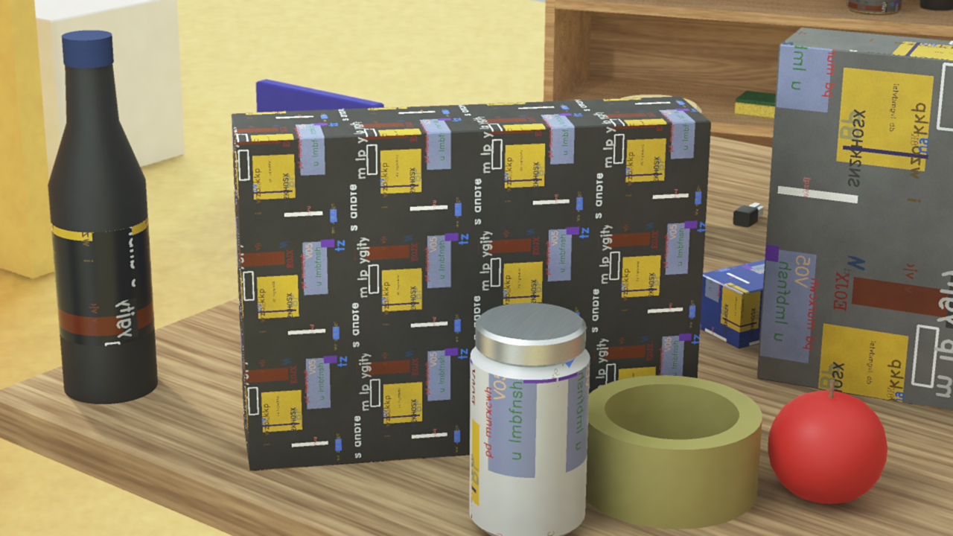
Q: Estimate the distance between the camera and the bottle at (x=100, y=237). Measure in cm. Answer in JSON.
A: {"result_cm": 107.0}
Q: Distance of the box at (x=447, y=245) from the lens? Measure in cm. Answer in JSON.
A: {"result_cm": 99.4}
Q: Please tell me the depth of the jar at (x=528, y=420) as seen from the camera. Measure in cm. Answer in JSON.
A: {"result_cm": 90.8}
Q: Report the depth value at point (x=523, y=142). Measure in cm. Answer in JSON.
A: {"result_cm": 98.1}
